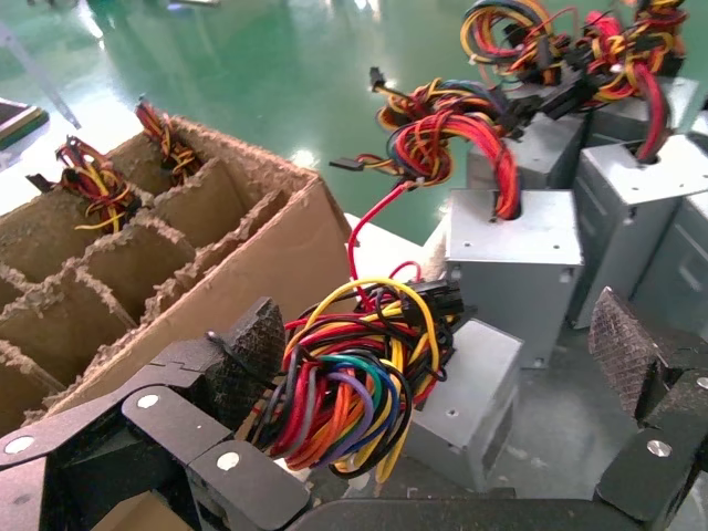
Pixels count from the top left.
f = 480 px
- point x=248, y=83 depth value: 2.63 m.
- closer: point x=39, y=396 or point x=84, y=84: Point x=39, y=396.
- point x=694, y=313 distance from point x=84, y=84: 3.39 m.
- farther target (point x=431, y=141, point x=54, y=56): Point x=54, y=56.
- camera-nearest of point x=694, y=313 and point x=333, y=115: Point x=694, y=313.
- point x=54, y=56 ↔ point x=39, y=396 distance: 3.61 m.
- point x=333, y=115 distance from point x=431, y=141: 2.03 m.
